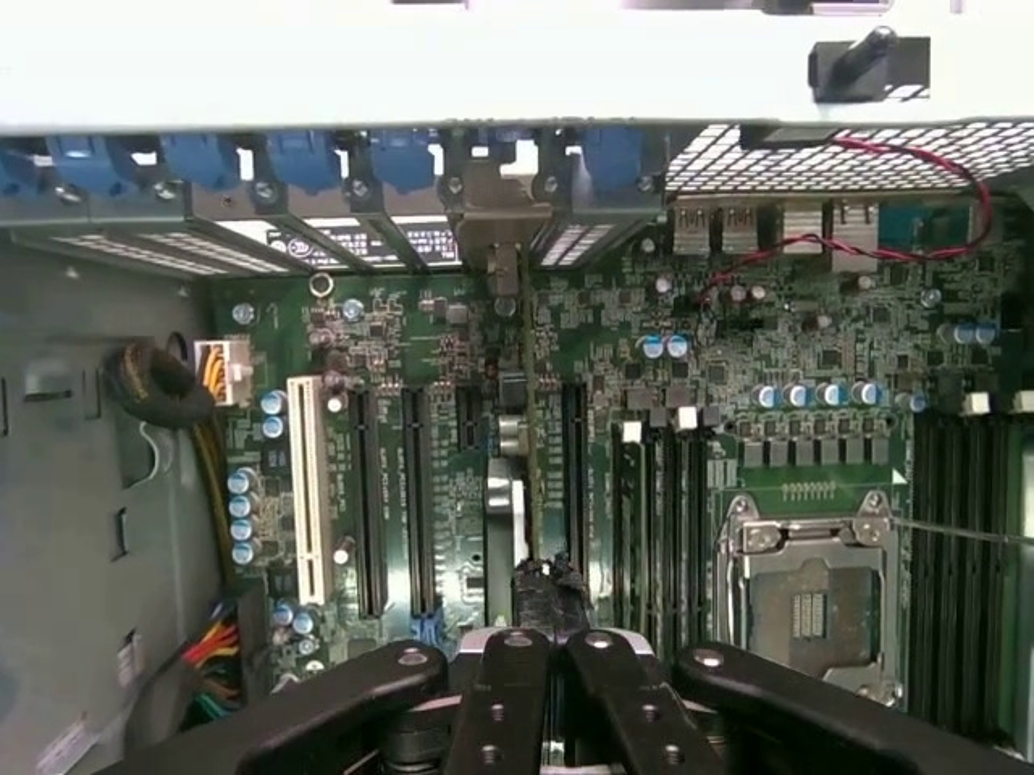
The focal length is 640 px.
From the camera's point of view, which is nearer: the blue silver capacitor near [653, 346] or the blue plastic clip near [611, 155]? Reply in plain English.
The blue plastic clip is closer.
